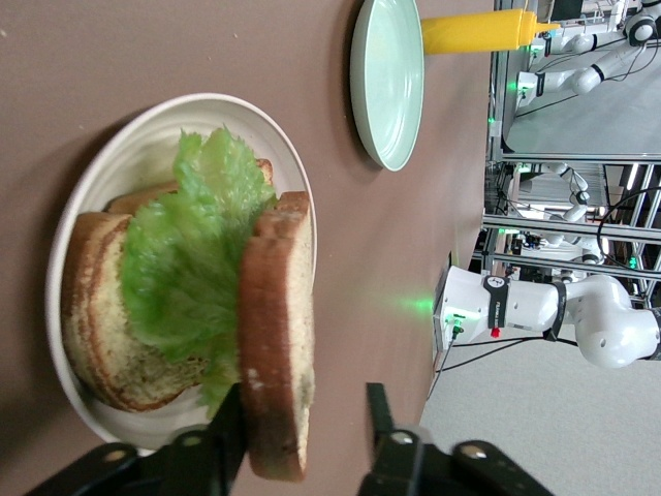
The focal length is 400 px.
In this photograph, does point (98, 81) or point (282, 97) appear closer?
point (98, 81)

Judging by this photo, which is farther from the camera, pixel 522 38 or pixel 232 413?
pixel 522 38

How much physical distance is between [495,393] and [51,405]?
1305 mm

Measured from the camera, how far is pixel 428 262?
0.82 metres

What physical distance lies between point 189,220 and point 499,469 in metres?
0.15

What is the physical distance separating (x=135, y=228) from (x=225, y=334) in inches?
2.58

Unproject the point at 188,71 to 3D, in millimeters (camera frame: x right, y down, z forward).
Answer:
(-82, -102, 225)

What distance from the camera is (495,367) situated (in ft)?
4.33

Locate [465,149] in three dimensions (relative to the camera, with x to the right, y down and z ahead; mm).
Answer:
(344, -271, 1046)

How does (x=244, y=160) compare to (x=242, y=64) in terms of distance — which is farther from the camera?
(x=242, y=64)

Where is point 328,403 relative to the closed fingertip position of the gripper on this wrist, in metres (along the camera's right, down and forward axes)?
(0.005, 0.108, 0.286)

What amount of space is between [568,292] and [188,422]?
0.91 meters

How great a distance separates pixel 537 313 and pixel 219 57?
34.43 inches

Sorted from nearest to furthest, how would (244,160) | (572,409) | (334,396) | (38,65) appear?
1. (38,65)
2. (244,160)
3. (334,396)
4. (572,409)

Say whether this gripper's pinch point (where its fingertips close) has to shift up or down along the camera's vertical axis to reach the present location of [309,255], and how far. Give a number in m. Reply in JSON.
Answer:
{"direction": "up", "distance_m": 0.061}

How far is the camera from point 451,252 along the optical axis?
3.497ft

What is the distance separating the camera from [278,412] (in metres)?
0.13

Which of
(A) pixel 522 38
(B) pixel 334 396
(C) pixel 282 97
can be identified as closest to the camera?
(C) pixel 282 97

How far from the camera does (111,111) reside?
187 mm

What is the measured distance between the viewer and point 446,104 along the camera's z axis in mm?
790

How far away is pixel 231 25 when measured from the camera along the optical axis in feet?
0.82

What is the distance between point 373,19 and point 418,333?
593mm

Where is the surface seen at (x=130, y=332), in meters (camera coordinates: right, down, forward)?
(-0.091, 0.036, 0.179)

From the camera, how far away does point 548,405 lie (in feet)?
3.95

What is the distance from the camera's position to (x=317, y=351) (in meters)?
0.41

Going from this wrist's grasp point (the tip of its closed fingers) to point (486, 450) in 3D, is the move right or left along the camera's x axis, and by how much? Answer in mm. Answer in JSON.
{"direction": "right", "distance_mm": 51}

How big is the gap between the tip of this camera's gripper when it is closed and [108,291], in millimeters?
97
